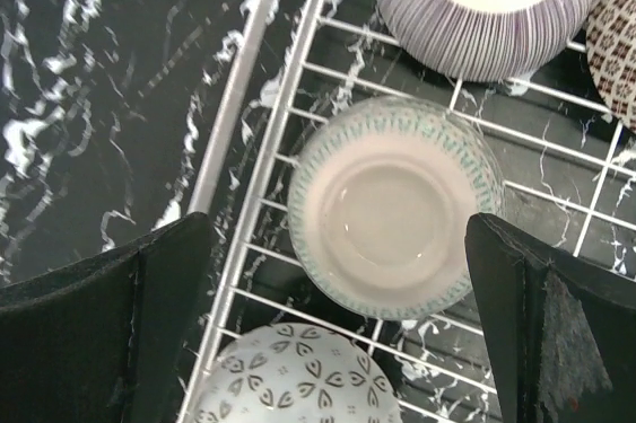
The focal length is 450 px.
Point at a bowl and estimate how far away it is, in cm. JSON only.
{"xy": [289, 380], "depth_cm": 20.8}
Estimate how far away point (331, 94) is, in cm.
28.7
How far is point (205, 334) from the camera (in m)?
0.30
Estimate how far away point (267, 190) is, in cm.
29.2
